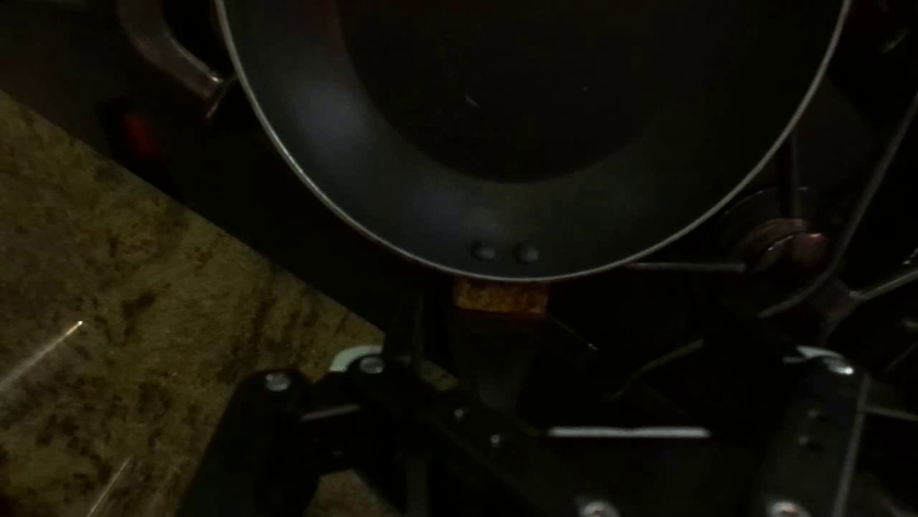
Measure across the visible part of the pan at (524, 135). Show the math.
Physical span ≈ 17.7 cm
Edges: (272, 141), (781, 141)
Span in pixels = 781 - 272 = 509 px
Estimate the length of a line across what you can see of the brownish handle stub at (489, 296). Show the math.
Physical span ≈ 4.0 cm
Edges: (453, 294), (548, 300)
Span in pixels = √((548 - 453)² + (300 - 294)²) = 95 px
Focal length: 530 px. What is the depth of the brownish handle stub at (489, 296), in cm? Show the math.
Distance = focal length · physical span / span in pixels = 530 · 4.0 / 95 = 22.3 cm
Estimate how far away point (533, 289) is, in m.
0.21
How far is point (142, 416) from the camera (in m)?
0.33
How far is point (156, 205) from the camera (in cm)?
28.0
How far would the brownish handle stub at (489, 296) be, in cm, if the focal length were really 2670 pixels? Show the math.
Distance = focal length · physical span / span in pixels = 2670 · 4.0 / 95 = 112.4 cm
